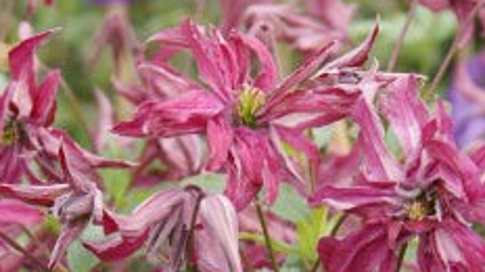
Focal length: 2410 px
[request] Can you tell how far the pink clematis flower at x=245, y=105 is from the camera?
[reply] I'd say 61.6cm.
